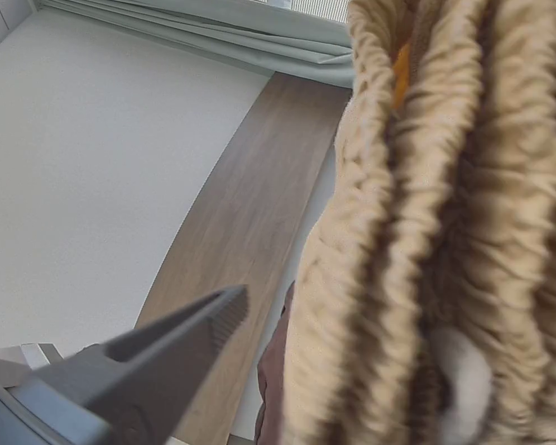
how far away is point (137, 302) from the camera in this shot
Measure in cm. 100.1 centimetres.
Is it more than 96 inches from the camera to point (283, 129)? No.
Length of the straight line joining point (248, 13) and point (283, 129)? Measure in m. 0.525 metres.
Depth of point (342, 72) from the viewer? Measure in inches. 41.6 inches.
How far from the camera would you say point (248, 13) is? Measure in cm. 103.5 centimetres.
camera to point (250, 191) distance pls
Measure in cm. 110.0 centimetres.
